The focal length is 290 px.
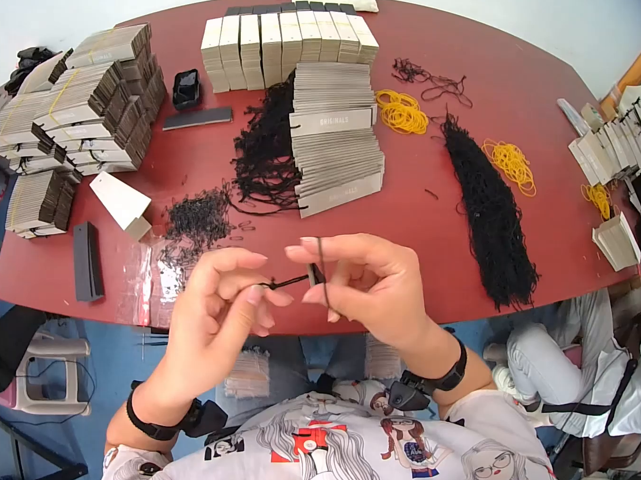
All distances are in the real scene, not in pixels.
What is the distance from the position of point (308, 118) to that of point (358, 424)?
405mm

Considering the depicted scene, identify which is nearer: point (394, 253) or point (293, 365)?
point (394, 253)

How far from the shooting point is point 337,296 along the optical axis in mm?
204

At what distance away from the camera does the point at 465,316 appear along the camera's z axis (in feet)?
1.20

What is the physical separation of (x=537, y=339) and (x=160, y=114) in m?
1.08

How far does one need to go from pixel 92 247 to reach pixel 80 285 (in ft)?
0.21

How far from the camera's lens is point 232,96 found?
0.49m

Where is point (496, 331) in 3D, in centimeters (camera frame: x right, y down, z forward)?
(85.9, 43.5, 116.4)

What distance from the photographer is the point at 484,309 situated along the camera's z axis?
1.225ft

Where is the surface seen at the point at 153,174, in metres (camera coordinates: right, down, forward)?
(-0.269, -0.107, 0.409)

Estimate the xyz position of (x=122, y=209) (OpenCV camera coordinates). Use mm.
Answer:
(-270, -42, 331)

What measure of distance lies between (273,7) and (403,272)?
67.2cm

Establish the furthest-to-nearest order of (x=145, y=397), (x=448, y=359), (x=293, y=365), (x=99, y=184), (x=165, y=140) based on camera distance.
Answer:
(x=293, y=365), (x=165, y=140), (x=99, y=184), (x=448, y=359), (x=145, y=397)

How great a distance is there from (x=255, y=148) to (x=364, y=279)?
0.29 metres

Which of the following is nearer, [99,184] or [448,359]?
[448,359]

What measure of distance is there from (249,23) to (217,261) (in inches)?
18.96

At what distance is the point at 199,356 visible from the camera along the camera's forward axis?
0.592 ft

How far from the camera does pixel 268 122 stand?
45.1cm

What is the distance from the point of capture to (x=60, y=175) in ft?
1.11

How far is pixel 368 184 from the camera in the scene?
40.8 cm

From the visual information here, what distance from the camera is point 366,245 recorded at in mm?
200

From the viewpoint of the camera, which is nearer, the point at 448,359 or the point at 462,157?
the point at 448,359

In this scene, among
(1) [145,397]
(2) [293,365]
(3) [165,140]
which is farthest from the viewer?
(2) [293,365]
